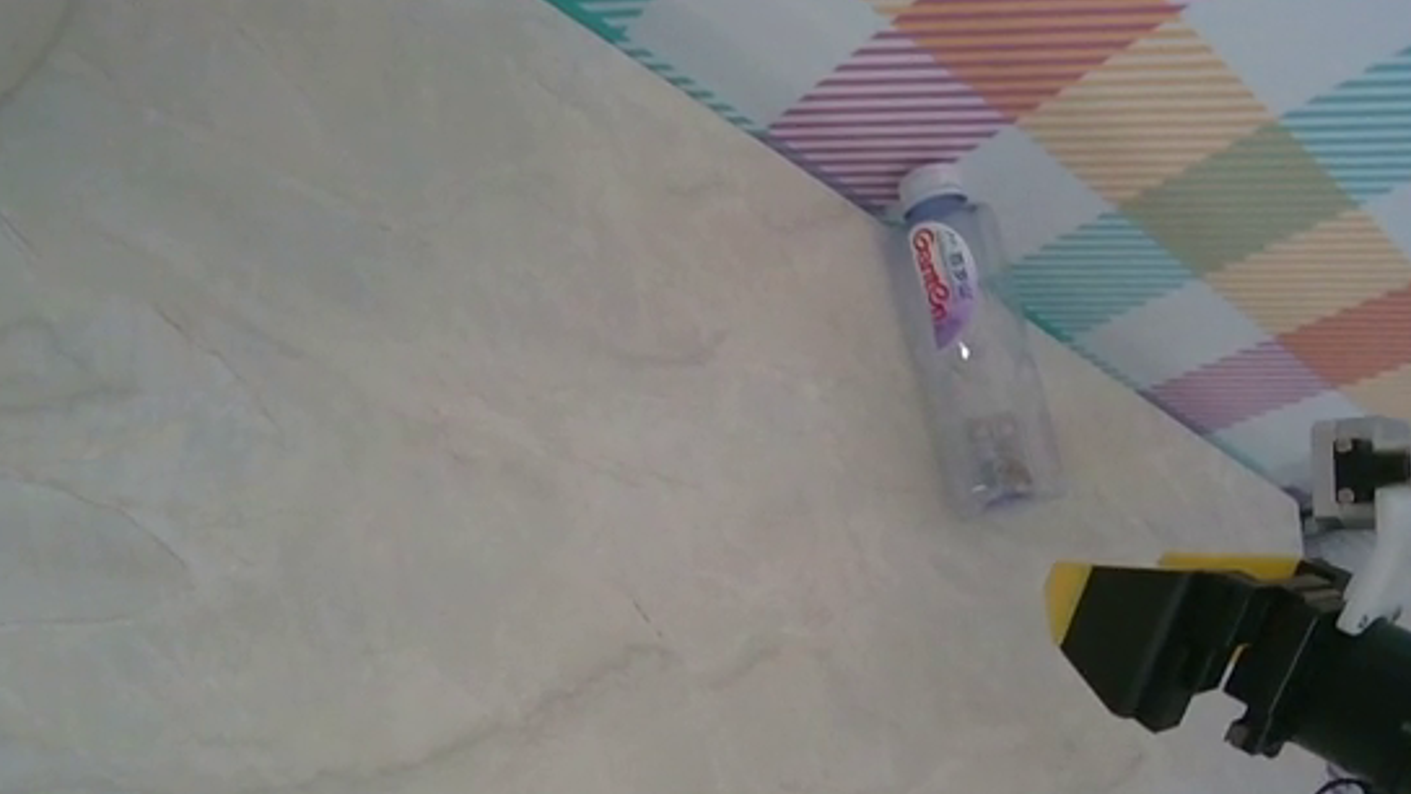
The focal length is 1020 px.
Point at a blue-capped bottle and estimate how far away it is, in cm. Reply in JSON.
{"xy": [968, 333], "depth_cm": 49.9}
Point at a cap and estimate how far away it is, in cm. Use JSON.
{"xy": [927, 180], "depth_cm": 53.5}
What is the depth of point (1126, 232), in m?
0.567
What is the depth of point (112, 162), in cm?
31.3
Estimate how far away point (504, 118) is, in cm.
41.0
